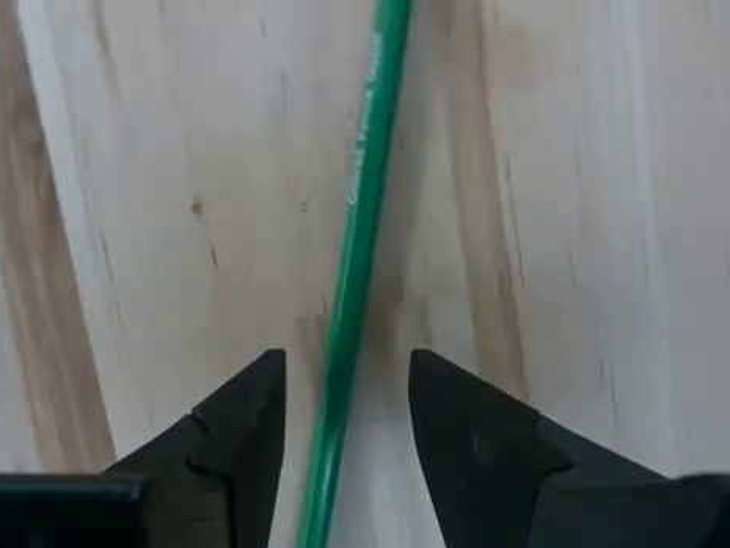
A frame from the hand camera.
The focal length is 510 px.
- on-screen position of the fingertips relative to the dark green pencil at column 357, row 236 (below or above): below
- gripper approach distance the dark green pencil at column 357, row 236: 1.3 centimeters
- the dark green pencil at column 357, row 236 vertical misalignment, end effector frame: 2.7 centimeters up
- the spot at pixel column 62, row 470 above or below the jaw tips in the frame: below
